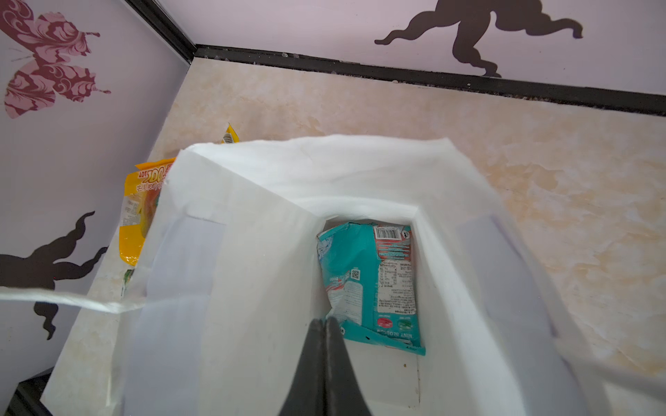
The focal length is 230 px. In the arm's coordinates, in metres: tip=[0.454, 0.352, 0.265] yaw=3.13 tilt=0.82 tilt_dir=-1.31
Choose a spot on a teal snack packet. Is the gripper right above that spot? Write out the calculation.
Teal snack packet: at (363, 274)
Going straight down, the gripper lands at: (368, 294)
Offset right in the image ≈ -0.004 m
Offset up in the image ≈ 0.022 m
Image right, in the arm's axes = (cos(yaw), sin(yaw)) = (cos(3.13), sin(3.13)) = (-1.000, 0.012)
Image up, in the arm's axes = (-sin(yaw), cos(yaw)) = (-0.012, -1.000)
Move = offset right * image right + offset up * image up = -0.004 * (-1.000, 0.012) + 0.022 * (-0.012, -1.000) = (0.004, -0.022) m
New position = tip + move = (0.454, 0.352) + (0.004, -0.022) = (0.458, 0.330) m
Distance to move = sqrt(0.004^2 + (-0.022)^2) = 0.022 m
Lined up (within 0.02 m)? 0.022 >= 0.02, so no
